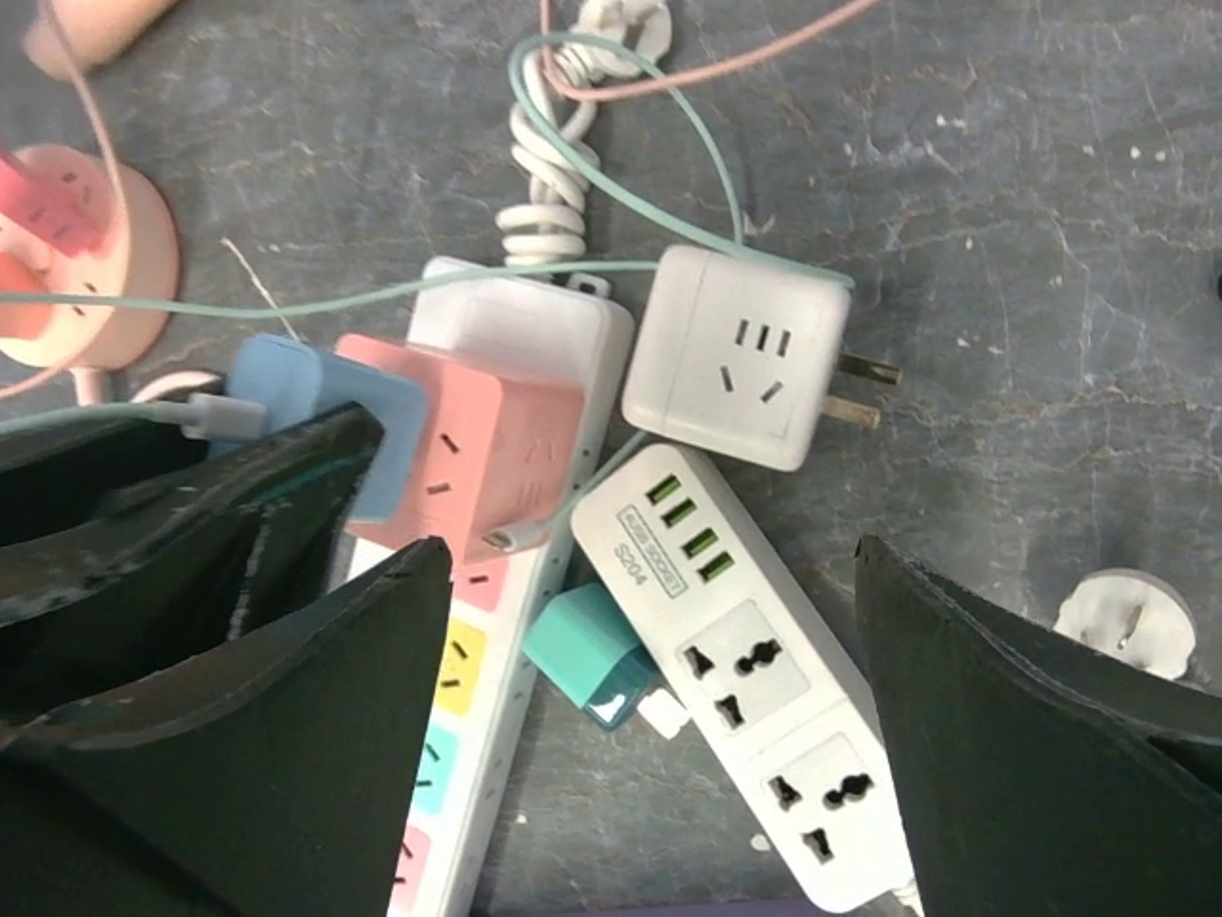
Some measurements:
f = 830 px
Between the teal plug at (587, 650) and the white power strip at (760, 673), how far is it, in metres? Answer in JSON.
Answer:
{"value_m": 0.059}
